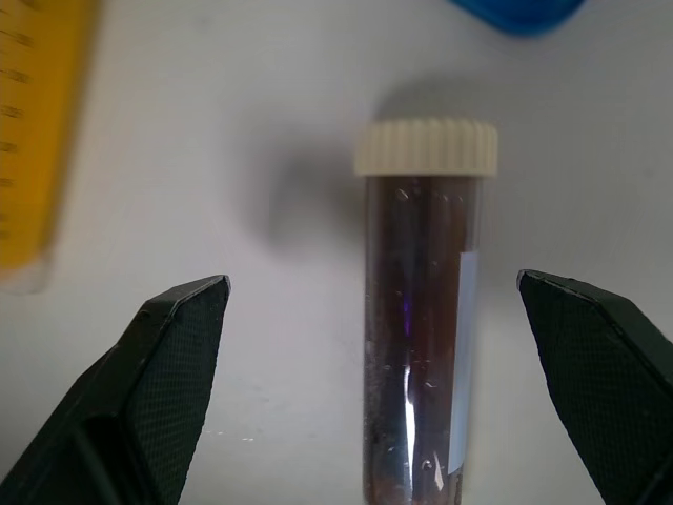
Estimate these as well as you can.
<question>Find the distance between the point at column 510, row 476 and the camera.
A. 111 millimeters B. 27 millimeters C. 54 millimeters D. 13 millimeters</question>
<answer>A. 111 millimeters</answer>
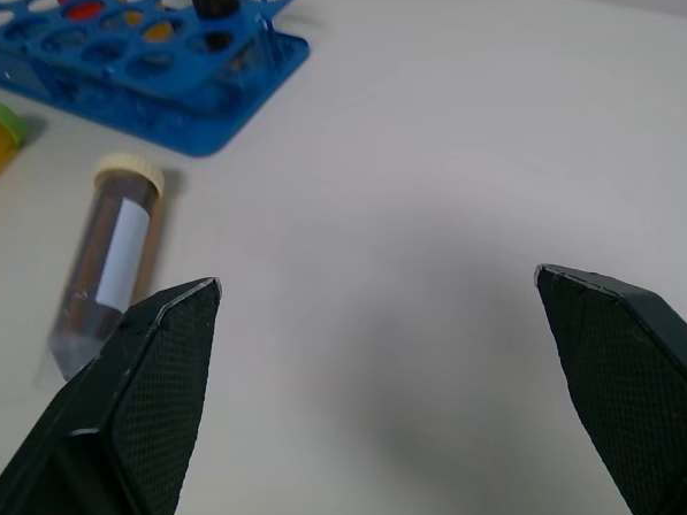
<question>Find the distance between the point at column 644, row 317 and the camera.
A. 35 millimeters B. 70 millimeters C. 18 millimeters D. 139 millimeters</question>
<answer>B. 70 millimeters</answer>
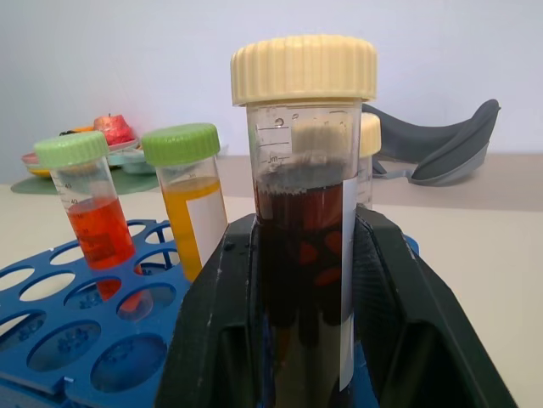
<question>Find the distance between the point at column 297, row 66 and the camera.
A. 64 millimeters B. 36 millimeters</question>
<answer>A. 64 millimeters</answer>
